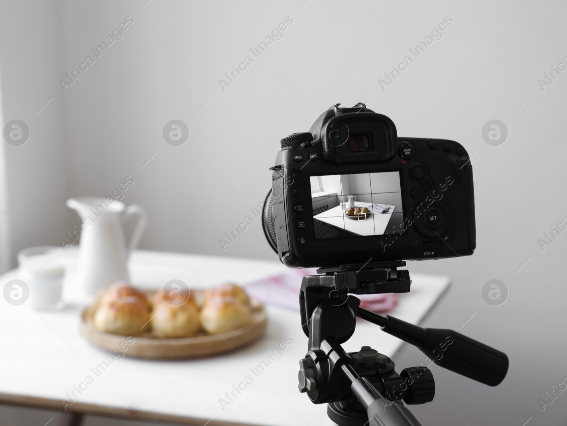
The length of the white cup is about 0.10 metres.
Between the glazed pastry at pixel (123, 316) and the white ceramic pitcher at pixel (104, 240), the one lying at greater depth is the white ceramic pitcher.
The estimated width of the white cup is 0.07 metres.
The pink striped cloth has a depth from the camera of 1.33 metres.
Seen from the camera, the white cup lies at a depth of 1.25 metres.
